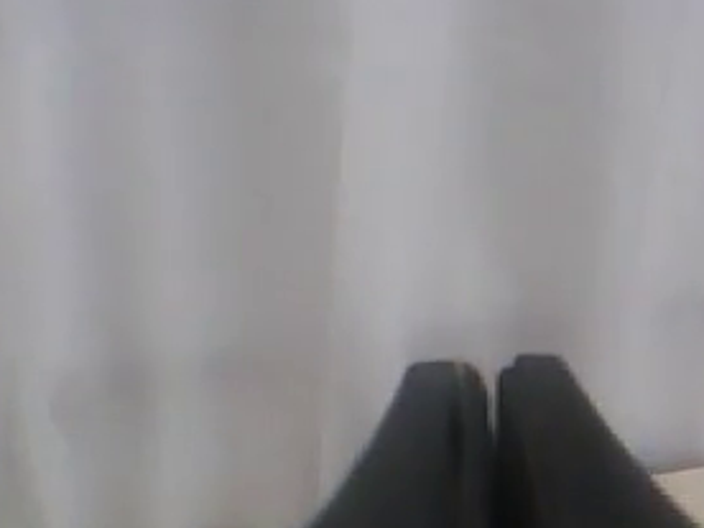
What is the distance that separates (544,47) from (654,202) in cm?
11.9

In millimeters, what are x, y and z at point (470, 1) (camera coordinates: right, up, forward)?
(59, 132, 623)

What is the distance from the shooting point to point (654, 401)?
0.756 meters

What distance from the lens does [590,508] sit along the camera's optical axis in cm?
9.2

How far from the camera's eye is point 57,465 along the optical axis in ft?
2.214

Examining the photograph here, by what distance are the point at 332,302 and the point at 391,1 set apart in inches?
6.50

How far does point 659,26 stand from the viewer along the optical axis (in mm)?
652

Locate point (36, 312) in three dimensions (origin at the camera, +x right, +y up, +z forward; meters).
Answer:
(-0.152, -0.023, 0.638)

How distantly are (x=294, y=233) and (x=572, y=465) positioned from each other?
0.558 m

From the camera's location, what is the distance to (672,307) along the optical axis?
0.729m

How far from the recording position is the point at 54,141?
610mm

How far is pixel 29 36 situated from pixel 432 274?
240 millimetres

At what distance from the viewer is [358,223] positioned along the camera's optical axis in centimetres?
66.2

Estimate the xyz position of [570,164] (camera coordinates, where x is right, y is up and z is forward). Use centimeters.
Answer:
(11.9, 5.4, 67.5)

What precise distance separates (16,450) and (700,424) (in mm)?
397

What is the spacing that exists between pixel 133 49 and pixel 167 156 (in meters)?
0.056

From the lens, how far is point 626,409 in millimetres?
753

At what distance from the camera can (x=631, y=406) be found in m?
0.753
